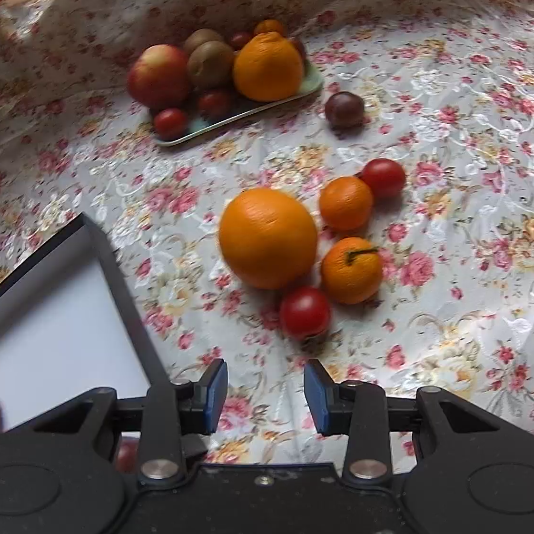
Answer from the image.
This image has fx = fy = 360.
| point-to-point distance the stemmed mandarin @ [352, 269]–the large orange @ [269, 237] (mm) | 57 |
| estimated width of the stemmed mandarin (mm) | 41 |
| the red tomato aperture needed (mm) | 35 |
